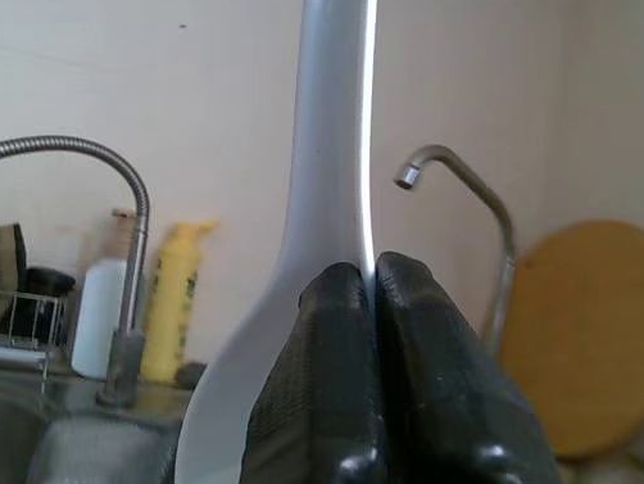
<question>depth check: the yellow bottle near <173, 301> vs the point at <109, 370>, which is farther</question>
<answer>yellow bottle near <173, 301></answer>
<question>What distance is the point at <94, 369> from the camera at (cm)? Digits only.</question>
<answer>57</answer>
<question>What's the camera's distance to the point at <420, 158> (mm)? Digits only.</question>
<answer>559</answer>
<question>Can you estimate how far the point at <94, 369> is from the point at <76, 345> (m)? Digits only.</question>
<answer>0.03</answer>
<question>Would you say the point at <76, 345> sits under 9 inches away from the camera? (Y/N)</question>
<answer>N</answer>
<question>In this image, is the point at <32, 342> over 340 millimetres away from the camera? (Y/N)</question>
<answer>Y</answer>
